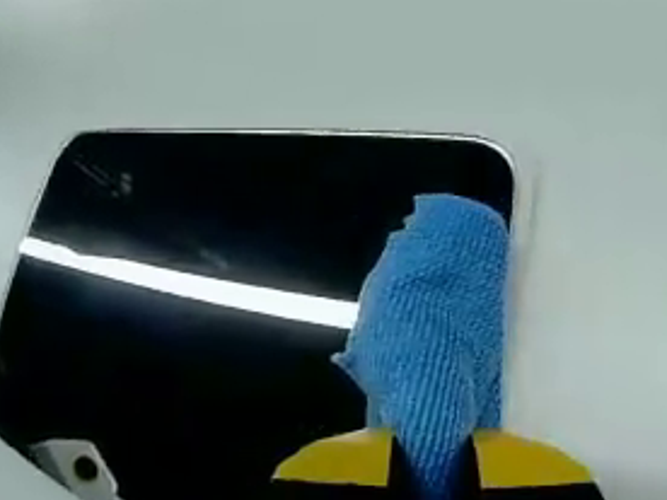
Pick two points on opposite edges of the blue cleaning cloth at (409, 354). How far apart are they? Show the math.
Physical size ≈ 3.5 cm
Endpoints: (344, 352), (501, 357)
Size in the image = √((501 - 344)² + (357 - 352)²) = 157 px
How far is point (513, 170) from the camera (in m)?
0.156
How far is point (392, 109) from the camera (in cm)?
17.9
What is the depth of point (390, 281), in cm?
11.3
